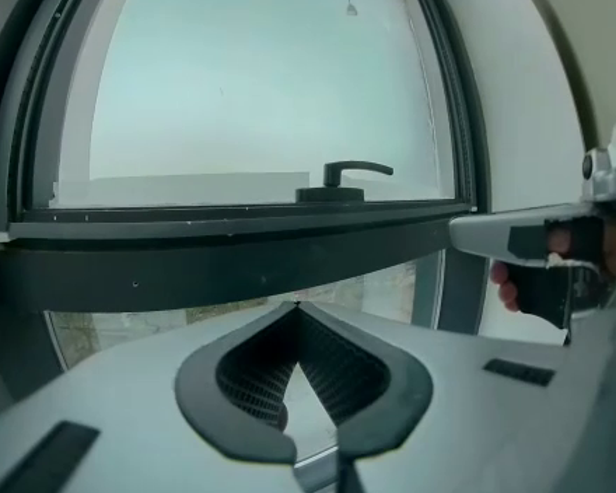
The range from the camera to point [457, 205] is sixteen inches.
The distance between the lens and point [209, 235] is seven inches.
The direct distance between point [209, 235] and point [457, 205] works out to nineteen inches.
